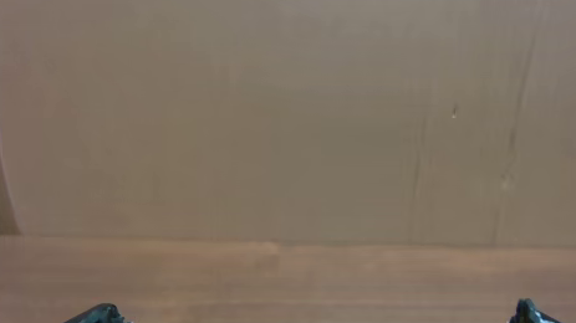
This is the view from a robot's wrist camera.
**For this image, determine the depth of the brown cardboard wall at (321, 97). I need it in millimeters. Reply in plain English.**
From where the picture was taken, the brown cardboard wall at (321, 97) is about 611 mm away.

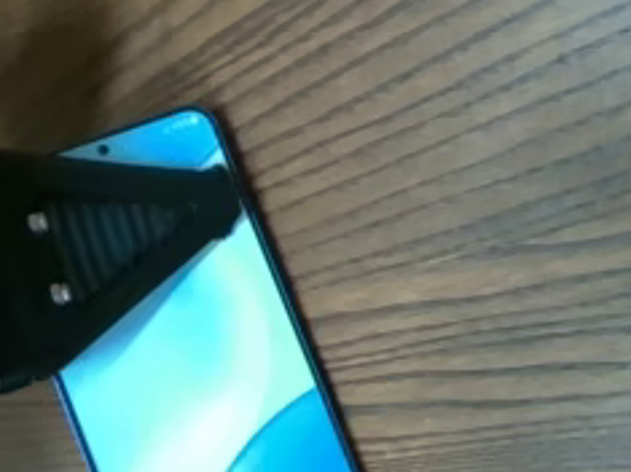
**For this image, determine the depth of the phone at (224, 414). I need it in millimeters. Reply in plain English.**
From where the picture was taken, the phone at (224, 414) is about 283 mm away.

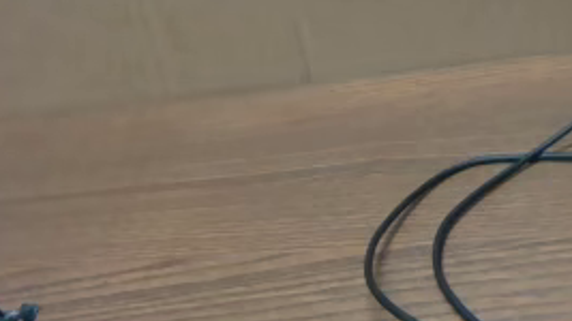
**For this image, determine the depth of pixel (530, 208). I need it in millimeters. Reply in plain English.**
From where the picture was taken, pixel (530, 208) is about 417 mm away.

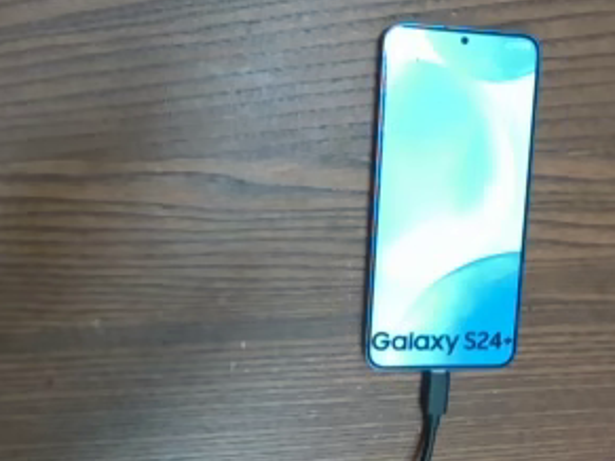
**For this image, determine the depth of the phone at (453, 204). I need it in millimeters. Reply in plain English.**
From where the picture was taken, the phone at (453, 204) is about 319 mm away.

